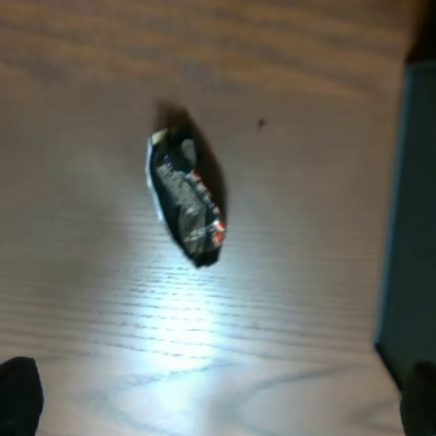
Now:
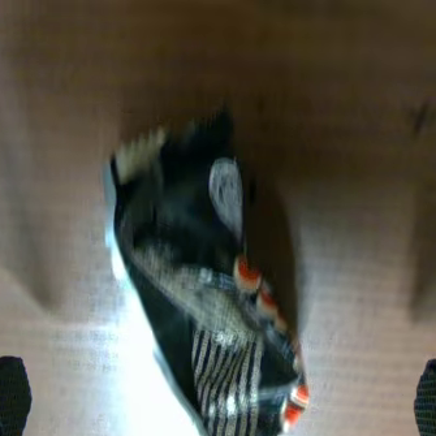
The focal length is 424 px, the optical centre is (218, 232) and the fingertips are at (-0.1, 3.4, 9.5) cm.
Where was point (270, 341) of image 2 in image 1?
[206, 203]
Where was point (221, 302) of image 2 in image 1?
[188, 188]
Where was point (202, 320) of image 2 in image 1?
[182, 200]
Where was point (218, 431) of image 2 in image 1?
[190, 248]
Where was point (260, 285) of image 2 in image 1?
[201, 178]
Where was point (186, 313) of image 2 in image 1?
[176, 197]
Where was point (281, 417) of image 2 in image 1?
[214, 236]
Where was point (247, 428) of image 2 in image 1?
[201, 244]
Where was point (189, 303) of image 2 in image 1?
[177, 191]
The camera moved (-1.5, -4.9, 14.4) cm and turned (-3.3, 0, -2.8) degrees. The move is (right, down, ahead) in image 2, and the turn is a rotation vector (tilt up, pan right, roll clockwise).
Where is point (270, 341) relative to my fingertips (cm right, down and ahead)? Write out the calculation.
In image 1: (206, 203)
Lens distortion: small
Corrected for the turn = (206, 203) rotated by (3.3, 0, 2.8) degrees = (208, 178)
Shift in y = 178 - 341 = -163 px
Pixels from centre = 178 - 232 = -54 px
Depth = (focal length * move down - pixels from centre * move ahead) / shift = (424 * (-4.9) - (-54) * 14.4) / (-163) = (-2077.6 - (-777.6)) / (-163) = -1300 / (-163) = 8.0 cm
Right of the camera = (x - centre x) * depth / focal length = (270 - 218) * 8.0 / 424 = 1.0 cm
Down from the camera = (y - centre y) * depth / focal length = (341 - 232) * 8.0 / 424 = 2.1 cm
From the fingertips = (right, down, depth) - fingertips = (1.0, 2.1, 8.0) - (-0.1, 3.4, 9.5) = (1.1, -1.3, -1.5) cm
Would closing now pinch that exact spot? no
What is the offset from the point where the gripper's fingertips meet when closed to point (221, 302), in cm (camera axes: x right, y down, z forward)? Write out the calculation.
In image 1: (188, 188)
Lens distortion: small
Corrected for the turn = (188, 188) rotated by (3.3, 0, 2.8) degrees = (191, 162)
Shift in y = 162 - 302 = -140 px
Pixels from centre = 162 - 232 = -70 px
Depth = (focal length * move down - pixels from centre * move ahead) / shift = (424 * (-4.9) - (-70) * 14.4) / (-140) = (-2077.6 - (-1008)) / (-140) = -1069.6 / (-140) = 7.6 cm
Right of the camera = (x - centre x) * depth / focal length = (221 - 218) * 7.6 / 424 = 0.1 cm
Down from the camera = (y - centre y) * depth / focal length = (302 - 232) * 7.6 / 424 = 1.3 cm
From the fingertips = (right, down, depth) - fingertips = (0.1, 1.3, 7.6) - (-0.1, 3.4, 9.5) = (0.2, -2.1, -1.9) cm
Would closing now pinch that exact spot? no
